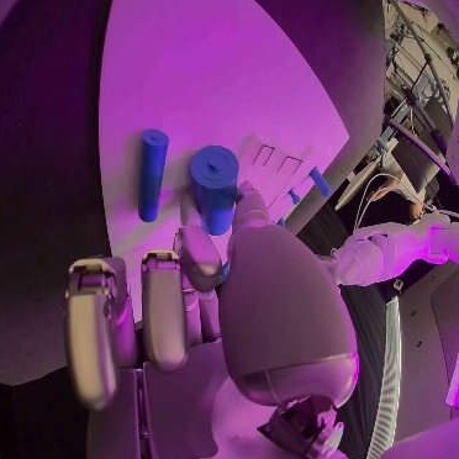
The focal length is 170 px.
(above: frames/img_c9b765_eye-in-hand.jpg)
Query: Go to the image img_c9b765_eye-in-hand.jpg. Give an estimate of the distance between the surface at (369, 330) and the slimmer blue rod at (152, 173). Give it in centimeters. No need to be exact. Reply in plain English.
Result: From the surface at (369, 330) to the slimmer blue rod at (152, 173) it is 222 cm.
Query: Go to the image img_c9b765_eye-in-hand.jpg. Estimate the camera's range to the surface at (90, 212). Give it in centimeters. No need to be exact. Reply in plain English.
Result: The camera sees the surface at (90, 212) at a depth of 9 cm.
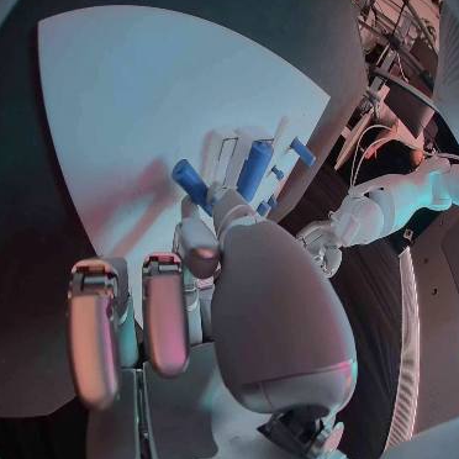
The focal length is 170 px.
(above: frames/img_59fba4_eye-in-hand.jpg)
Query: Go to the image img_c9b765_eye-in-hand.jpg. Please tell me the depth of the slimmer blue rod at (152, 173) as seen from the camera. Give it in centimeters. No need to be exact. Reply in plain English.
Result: In camera coordinates, the slimmer blue rod at (152, 173) has a depth of 8 cm.
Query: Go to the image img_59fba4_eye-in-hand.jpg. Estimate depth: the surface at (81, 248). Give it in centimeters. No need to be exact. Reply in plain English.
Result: Looking through the camera, the surface at (81, 248) is about 10 cm away.
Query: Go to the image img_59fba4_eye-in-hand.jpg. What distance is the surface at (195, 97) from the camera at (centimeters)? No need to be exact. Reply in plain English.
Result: In camera coordinates, the surface at (195, 97) has a depth of 10 cm.
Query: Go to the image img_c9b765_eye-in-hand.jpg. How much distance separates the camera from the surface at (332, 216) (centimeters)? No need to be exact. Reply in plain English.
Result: The camera is separated from the surface at (332, 216) by 188 cm.
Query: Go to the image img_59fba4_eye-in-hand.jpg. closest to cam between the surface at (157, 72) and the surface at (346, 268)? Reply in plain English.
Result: Between the surface at (157, 72) and the surface at (346, 268), the one more in the foreground is the surface at (157, 72).
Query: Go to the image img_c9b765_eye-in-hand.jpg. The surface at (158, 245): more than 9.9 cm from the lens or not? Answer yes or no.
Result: yes
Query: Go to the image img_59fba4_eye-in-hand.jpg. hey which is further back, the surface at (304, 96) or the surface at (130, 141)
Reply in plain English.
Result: Measured from the camera, the farther of the surface at (304, 96) and the surface at (130, 141) is the surface at (304, 96).
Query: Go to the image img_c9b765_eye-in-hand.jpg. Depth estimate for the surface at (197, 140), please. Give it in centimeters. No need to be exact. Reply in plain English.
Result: The surface at (197, 140) lies at roughly 10 cm from the camera.
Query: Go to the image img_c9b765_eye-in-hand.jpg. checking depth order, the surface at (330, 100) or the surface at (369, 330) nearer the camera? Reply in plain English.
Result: Of the surface at (330, 100) and the surface at (369, 330), the shallower in depth is the surface at (330, 100).
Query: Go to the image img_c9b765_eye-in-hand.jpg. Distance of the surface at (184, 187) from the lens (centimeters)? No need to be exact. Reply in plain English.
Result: The camera depth at the surface at (184, 187) is 13 cm.
